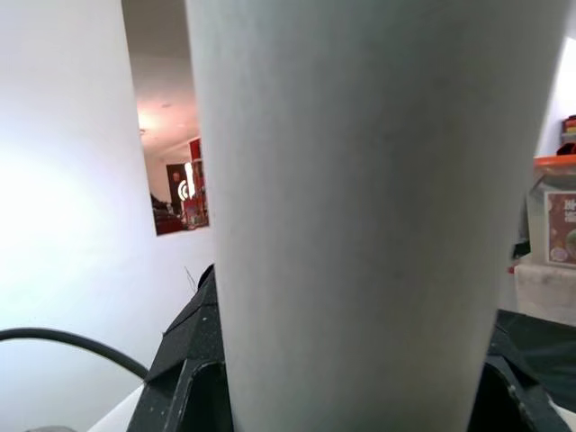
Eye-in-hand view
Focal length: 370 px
What is the true 3D distance from the spot at <497, 369> to the spot at <362, 142>, in meters? Digits only.
0.049
Estimate the camera's range to the spot at <335, 205>. Measure in meters. Digits only.
0.046
What is the distance between the camera and the spot at <253, 91>, in meters? Digits only.
0.046
